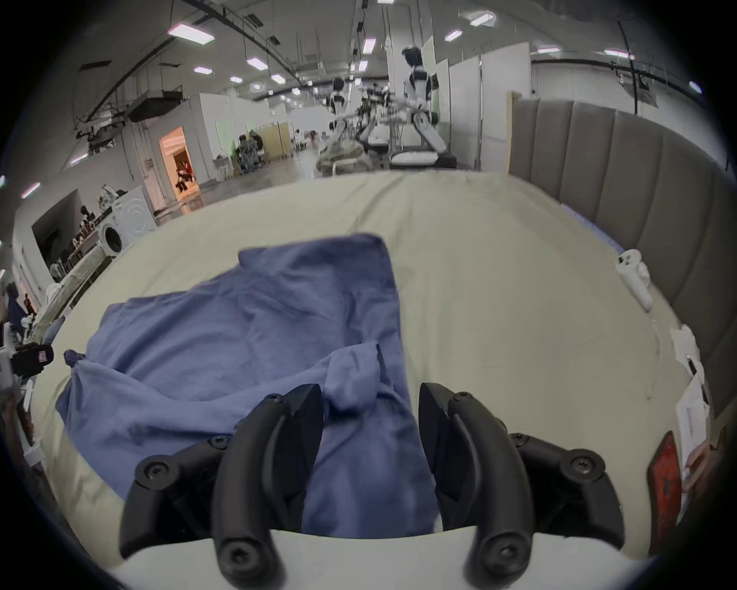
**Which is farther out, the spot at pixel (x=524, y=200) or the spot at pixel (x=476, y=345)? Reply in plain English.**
The spot at pixel (x=524, y=200) is the farther one.

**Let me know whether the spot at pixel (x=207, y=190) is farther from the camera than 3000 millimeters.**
yes

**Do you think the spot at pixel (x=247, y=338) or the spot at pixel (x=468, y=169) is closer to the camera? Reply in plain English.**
The closer one is the spot at pixel (x=247, y=338).

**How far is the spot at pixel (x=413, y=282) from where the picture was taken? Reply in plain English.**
248 millimeters or so.

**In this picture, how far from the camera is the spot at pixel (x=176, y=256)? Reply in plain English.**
The camera is 391 millimeters from the spot at pixel (x=176, y=256).

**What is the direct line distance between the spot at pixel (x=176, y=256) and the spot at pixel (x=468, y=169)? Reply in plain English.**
Roughly 3471 millimeters.

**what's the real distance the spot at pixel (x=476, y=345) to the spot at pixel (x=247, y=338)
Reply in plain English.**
219 millimeters

